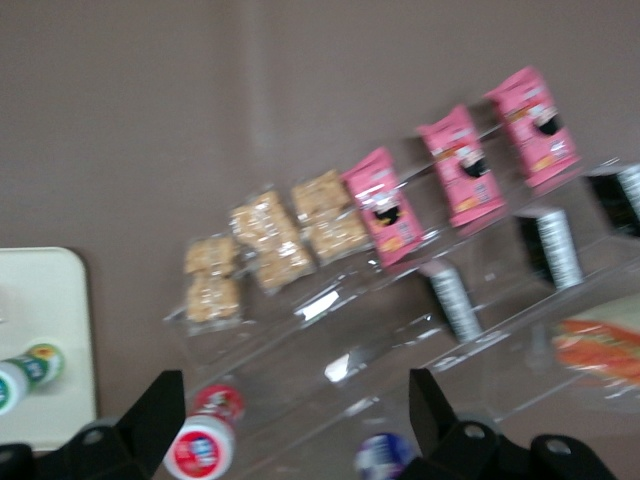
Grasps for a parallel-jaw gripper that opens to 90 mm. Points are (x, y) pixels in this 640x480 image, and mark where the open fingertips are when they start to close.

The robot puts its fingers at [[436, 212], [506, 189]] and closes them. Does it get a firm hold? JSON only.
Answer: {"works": true}

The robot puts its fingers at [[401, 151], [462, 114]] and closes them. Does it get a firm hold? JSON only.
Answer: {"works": false, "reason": "off_balance"}

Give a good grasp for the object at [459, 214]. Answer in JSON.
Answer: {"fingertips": [[423, 191], [493, 169]]}

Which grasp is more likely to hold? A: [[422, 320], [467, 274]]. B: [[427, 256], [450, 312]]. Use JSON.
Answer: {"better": "A", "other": "finger_hits_object"}

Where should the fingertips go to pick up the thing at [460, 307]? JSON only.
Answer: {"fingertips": [[423, 313], [471, 293]]}

